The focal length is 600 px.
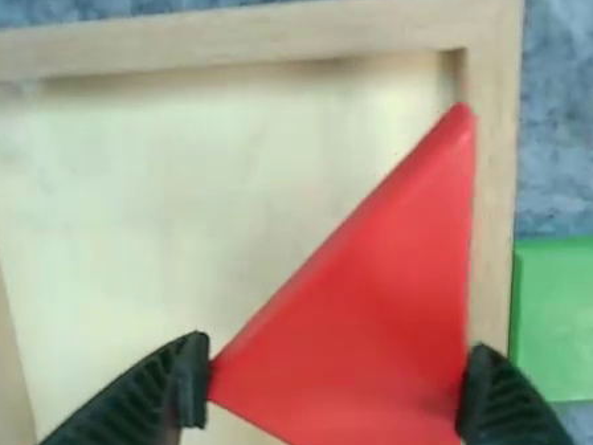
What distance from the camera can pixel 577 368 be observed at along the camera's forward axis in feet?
0.409

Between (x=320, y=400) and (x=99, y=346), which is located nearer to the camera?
(x=320, y=400)

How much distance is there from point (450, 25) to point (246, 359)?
7.0cm

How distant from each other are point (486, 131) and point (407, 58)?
0.067ft

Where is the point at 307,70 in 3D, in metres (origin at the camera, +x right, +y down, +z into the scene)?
(0.002, -0.030, 0.118)

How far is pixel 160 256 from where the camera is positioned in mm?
131

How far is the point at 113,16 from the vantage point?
0.120 m

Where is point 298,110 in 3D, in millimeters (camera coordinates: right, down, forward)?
(0, -22, 121)

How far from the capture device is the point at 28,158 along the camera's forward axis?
0.127 metres

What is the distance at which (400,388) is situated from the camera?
113 millimetres

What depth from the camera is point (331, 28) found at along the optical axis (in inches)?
4.34

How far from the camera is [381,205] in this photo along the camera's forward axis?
102 mm

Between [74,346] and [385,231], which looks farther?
[74,346]

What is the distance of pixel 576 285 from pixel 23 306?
0.119 metres

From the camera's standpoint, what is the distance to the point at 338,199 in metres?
0.124

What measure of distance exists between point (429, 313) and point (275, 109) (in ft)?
0.163

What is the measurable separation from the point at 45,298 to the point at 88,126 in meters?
0.042

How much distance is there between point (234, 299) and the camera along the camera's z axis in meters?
0.132

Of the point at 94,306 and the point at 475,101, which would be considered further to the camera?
the point at 94,306

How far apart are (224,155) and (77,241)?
0.128ft

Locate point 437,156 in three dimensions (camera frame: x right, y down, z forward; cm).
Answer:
(2.3, -1.1, 10.1)
